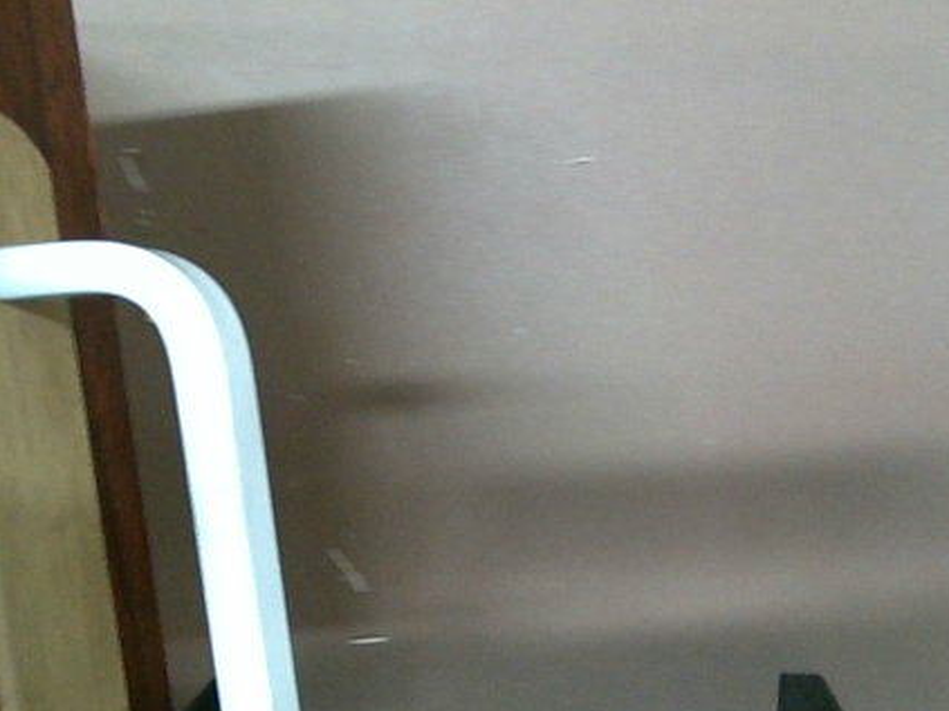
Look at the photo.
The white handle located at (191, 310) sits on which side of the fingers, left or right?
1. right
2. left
2

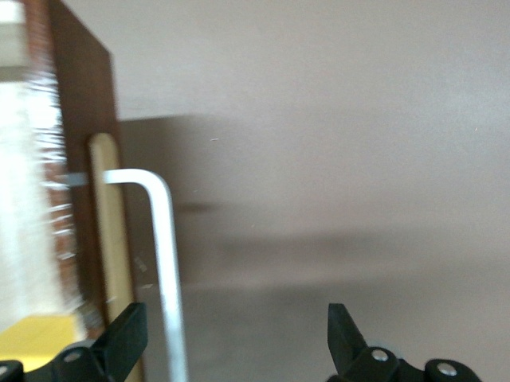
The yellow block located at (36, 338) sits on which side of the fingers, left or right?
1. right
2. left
2

